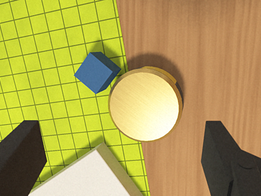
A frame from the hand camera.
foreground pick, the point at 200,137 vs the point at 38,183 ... the point at 200,137
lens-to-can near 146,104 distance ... 270 millimeters
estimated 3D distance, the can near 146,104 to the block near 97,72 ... 65 millimeters
